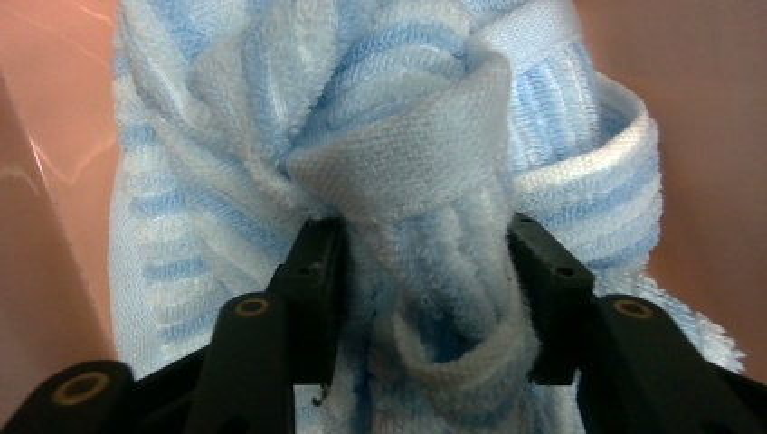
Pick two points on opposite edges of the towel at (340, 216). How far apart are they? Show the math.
Actual size ≈ 14.8 cm
Opposite edges: (113, 216), (657, 216)
Size in pixels = 657 − 113 = 544 px
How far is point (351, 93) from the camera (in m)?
0.088
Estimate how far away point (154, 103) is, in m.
0.097
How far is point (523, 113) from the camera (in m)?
0.097
